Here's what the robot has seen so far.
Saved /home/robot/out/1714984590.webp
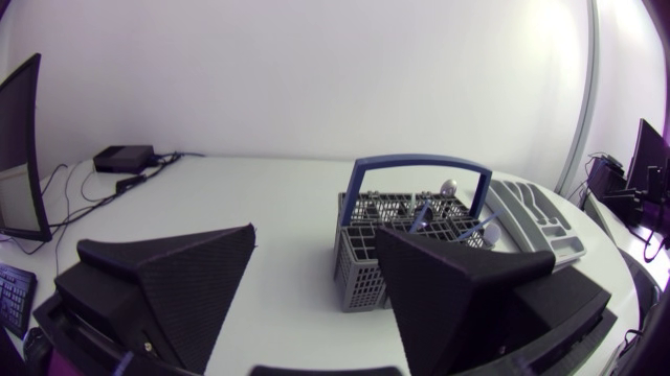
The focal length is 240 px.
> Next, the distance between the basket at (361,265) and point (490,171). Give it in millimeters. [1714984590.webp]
232
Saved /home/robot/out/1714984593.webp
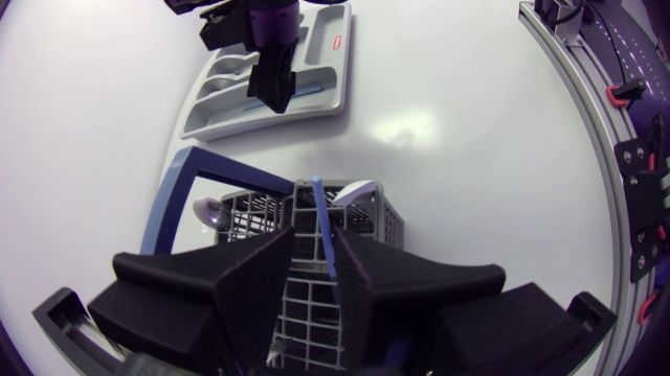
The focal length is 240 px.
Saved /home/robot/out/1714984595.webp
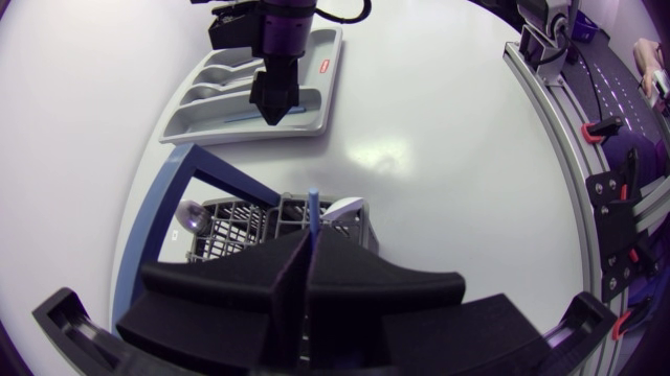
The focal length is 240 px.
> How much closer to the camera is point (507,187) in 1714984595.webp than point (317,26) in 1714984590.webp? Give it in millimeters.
347
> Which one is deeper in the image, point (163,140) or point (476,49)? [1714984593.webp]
point (163,140)
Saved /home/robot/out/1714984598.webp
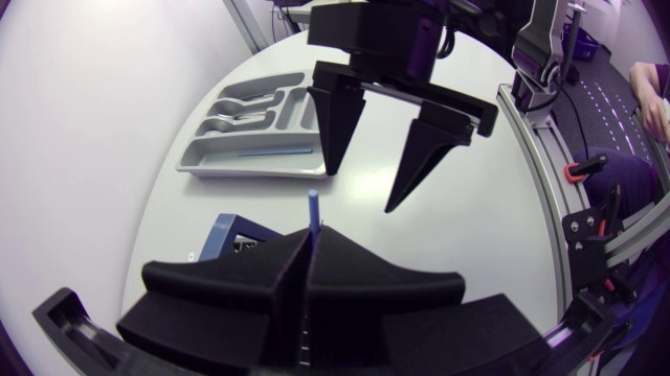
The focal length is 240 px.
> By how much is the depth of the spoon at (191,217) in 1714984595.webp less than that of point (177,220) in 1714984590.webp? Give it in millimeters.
267
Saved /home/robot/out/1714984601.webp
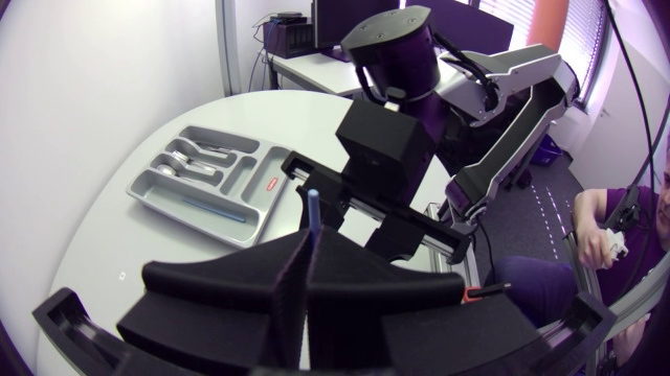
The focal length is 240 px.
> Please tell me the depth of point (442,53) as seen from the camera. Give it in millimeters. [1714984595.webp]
360
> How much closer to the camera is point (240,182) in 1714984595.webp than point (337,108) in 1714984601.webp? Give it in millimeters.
685
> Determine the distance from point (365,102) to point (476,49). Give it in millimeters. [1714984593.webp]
196
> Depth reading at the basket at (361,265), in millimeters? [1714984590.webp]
250
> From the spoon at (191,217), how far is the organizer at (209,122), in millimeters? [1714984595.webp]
348
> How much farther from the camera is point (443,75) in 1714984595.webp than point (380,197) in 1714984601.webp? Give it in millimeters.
182
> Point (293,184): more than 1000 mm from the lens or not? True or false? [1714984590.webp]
False.
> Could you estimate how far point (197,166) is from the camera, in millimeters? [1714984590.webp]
664
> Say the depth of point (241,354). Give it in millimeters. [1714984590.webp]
221
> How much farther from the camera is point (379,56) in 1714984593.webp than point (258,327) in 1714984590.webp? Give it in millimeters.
75
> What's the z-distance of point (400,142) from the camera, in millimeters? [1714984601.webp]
114
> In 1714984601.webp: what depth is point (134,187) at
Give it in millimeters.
434
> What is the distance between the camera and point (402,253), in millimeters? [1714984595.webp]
235
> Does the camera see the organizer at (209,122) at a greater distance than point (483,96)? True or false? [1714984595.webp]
True.
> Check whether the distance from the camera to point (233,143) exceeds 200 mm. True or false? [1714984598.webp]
True.
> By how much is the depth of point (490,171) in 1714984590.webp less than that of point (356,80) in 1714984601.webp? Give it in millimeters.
728
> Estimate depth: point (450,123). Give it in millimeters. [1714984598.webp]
123
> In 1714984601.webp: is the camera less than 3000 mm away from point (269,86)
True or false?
True.
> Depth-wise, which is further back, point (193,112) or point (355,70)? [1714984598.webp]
point (193,112)
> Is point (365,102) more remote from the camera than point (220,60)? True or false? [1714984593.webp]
False.
